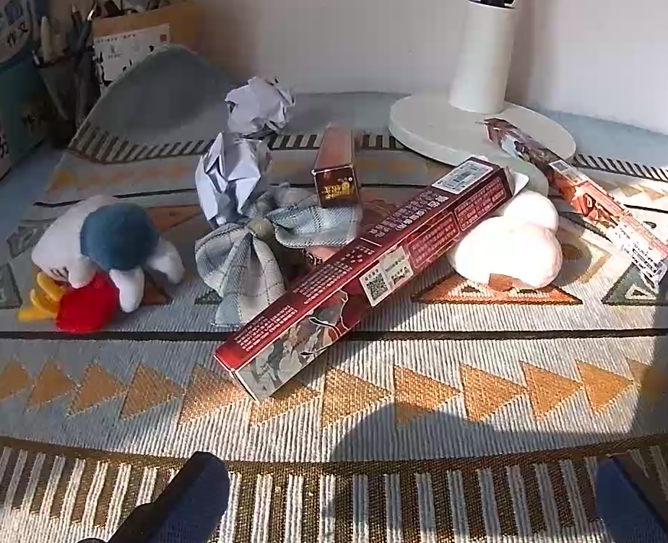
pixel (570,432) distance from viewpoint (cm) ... 14
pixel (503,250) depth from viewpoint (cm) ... 19
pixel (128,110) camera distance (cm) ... 34
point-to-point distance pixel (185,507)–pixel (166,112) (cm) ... 36
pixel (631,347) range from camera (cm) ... 17
